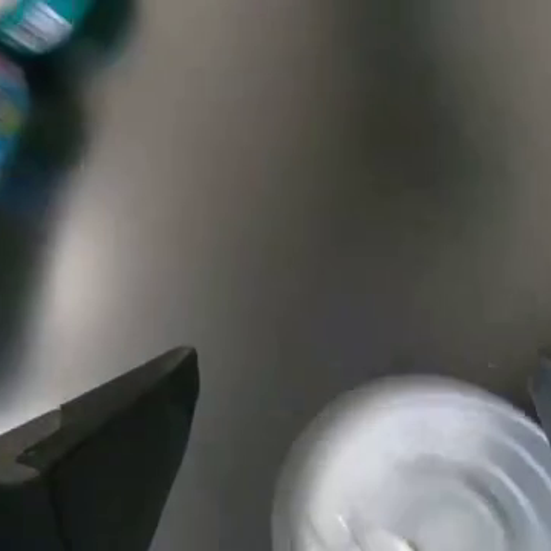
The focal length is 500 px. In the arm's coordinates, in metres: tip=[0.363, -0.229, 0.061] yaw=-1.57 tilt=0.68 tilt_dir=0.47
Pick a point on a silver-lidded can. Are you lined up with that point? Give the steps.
Silver-lidded can: at (417, 467)
Spot straight below the gripper: (414, 380)
Gap right in the picture ≈ -0.001 m
Gap up in the picture ≈ -0.027 m
Picture right, in the arm's axes = (cos(yaw), sin(yaw)) = (cos(-1.57), sin(-1.57)) = (0.001, -1.000)
Picture up, in the arm's axes = (-sin(yaw), cos(yaw)) = (1.000, 0.001)
Move = gap right × picture right + gap up × picture up = -0.001 × (0.001, -1.000) + (-0.027) × (1.000, 0.001) = (-0.027, 0.001) m
Goal = tip + move = (0.363, -0.229) + (-0.027, 0.001) = (0.336, -0.228) m
Distance to move = √((-0.027)² + 0.001²) = 0.027 m
Lined up (within 0.02 m)? 0.027 ≥ 0.02, so no
